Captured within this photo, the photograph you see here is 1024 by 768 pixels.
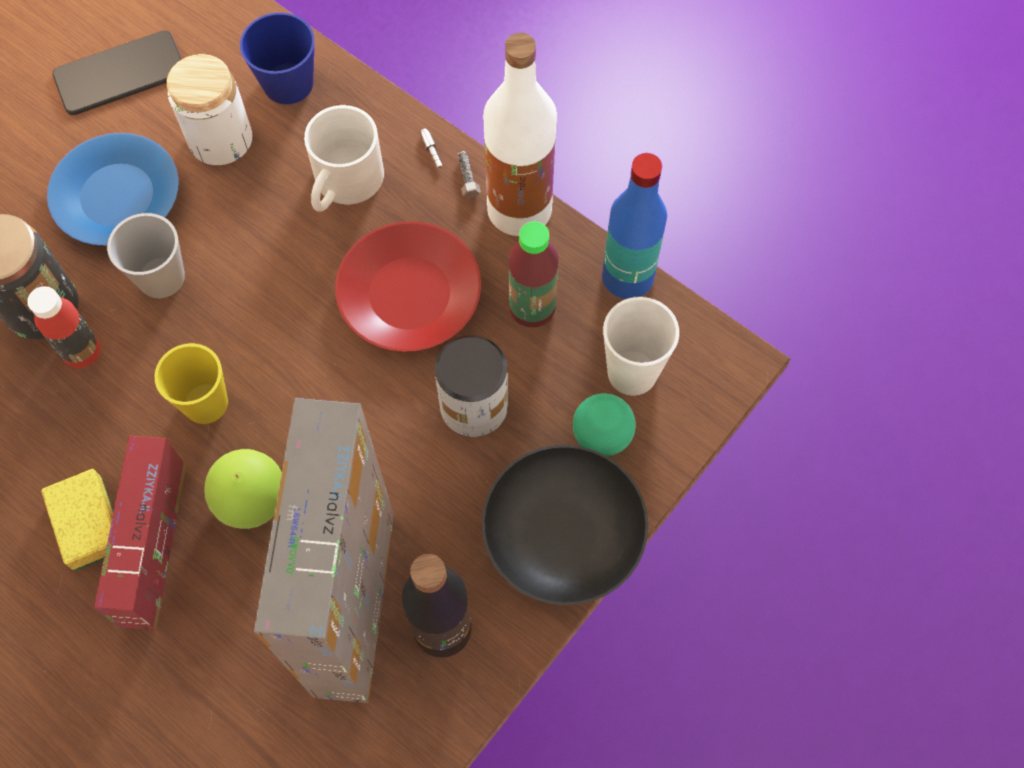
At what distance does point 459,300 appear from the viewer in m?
1.437

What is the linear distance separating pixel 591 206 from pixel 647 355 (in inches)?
41.07

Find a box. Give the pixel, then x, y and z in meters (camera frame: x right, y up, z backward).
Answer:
(141,534), at (-0.365, -0.148, -1.252)

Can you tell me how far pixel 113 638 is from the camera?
130.0 centimetres

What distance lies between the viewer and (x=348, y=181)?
4.768ft

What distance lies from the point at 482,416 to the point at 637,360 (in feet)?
0.657

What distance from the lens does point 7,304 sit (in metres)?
1.345

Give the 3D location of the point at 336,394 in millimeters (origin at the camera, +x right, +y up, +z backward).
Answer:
(-194, -12, -1404)

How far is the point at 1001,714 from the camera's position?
6.700ft

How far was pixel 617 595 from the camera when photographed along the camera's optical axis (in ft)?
6.955

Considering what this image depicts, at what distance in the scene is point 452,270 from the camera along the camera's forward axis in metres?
1.454

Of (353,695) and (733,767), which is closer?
(353,695)

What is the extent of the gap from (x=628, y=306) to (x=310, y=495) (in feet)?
1.486

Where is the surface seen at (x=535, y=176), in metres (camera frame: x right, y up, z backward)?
(0.025, 0.223, -1.370)

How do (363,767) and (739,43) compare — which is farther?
(739,43)

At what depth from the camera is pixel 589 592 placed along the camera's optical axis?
129.2cm

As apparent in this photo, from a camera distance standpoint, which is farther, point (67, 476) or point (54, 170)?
point (54, 170)

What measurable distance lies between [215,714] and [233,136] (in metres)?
0.652
